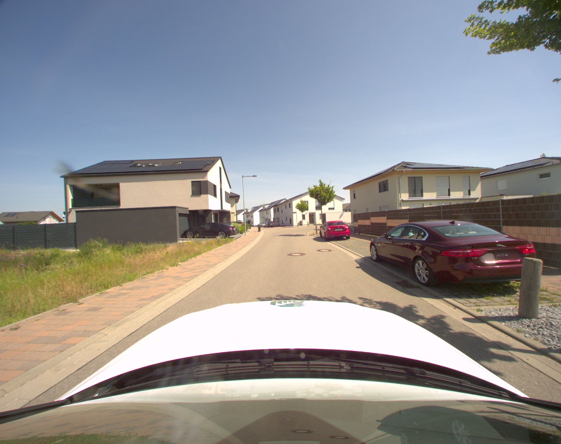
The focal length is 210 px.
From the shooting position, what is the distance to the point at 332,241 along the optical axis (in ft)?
47.7

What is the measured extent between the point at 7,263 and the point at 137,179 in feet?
33.6

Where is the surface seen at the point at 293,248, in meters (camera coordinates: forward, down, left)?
(11.51, 1.52, -0.50)

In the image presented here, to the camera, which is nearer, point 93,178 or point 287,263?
point 287,263

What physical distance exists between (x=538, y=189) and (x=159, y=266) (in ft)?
122

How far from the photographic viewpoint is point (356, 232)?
19635 millimetres

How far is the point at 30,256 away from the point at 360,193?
104 feet

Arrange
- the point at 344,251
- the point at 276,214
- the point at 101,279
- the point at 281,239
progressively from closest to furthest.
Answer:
1. the point at 101,279
2. the point at 344,251
3. the point at 281,239
4. the point at 276,214

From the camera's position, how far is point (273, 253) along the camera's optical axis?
9.99 m

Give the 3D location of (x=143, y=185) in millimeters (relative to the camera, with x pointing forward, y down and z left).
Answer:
(20221, -3299, 13601)

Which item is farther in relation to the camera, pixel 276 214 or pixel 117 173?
pixel 276 214

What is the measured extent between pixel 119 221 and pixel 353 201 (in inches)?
1058

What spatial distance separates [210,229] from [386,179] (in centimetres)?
1869

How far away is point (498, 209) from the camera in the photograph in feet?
21.7

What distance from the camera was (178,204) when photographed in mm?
20298

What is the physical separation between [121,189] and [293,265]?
20958 mm

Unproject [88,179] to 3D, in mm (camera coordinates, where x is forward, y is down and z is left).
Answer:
(20024, -3915, 18681)

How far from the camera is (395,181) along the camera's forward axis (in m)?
21.2

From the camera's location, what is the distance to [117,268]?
21.0 ft

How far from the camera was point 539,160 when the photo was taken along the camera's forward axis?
1017 inches

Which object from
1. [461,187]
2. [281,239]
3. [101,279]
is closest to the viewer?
[101,279]

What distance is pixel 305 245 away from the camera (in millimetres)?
13178
